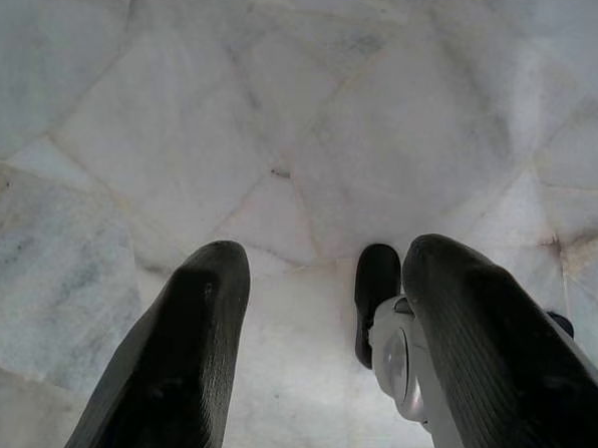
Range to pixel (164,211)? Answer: Approx. 67.9 centimeters.
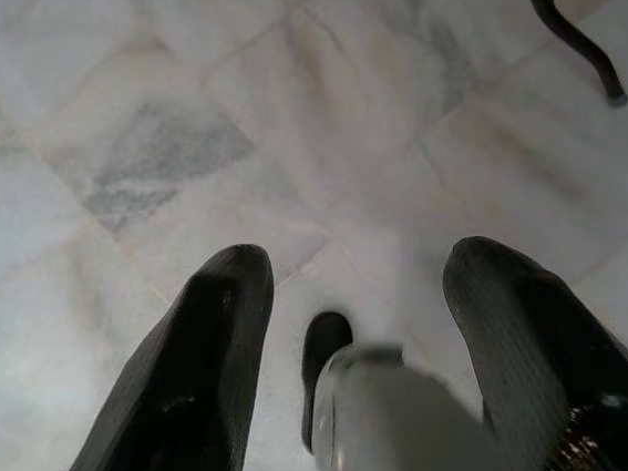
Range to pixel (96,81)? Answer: Approx. 69.0 centimeters.
